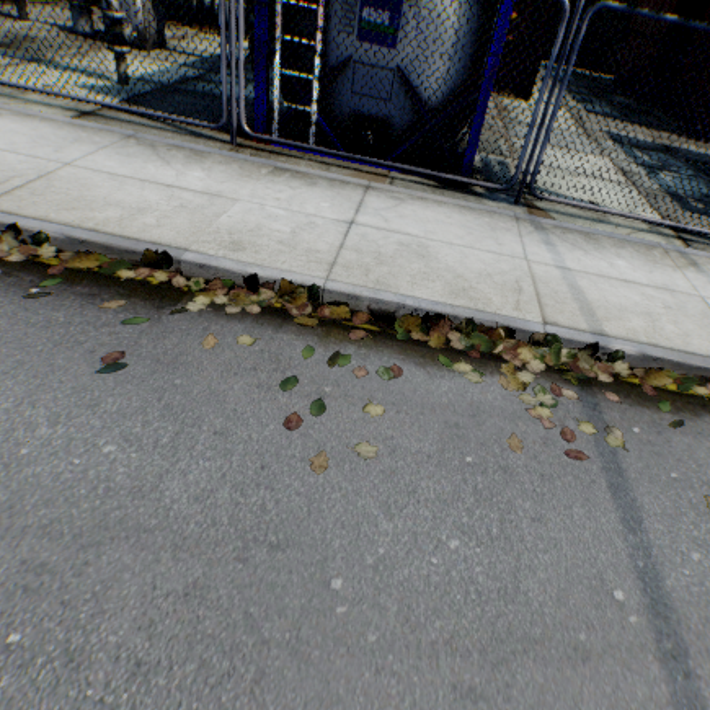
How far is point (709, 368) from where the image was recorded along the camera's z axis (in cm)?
419

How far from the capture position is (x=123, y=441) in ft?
9.72

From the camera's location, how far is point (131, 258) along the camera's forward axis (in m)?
4.53

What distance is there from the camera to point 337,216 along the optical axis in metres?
5.70

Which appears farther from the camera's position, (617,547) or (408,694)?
(617,547)

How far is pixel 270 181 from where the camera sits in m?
6.26

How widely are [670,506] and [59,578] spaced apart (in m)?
3.33

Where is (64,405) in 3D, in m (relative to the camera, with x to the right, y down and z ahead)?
(-1.68, 0.31, 3.14)

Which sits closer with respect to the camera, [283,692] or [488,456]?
[283,692]

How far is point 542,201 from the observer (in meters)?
7.31

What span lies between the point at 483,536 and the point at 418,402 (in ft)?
3.71

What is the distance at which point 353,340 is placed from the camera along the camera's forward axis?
4134 mm

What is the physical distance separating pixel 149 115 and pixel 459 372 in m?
5.64

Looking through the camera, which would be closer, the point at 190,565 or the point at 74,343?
the point at 190,565

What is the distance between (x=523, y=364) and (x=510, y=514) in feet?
5.27

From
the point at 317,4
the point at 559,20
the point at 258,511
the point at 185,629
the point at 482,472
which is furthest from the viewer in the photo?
the point at 559,20

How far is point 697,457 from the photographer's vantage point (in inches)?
137

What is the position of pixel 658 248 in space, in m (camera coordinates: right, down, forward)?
(3.78, -1.29, 6.42)

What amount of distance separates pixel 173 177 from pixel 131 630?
4.95m

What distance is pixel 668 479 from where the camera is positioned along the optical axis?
3.25 m

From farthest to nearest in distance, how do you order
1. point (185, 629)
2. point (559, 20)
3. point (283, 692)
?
point (559, 20)
point (185, 629)
point (283, 692)

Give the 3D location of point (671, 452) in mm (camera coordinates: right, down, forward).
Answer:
(2234, 695, 3481)

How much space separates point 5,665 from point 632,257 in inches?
258
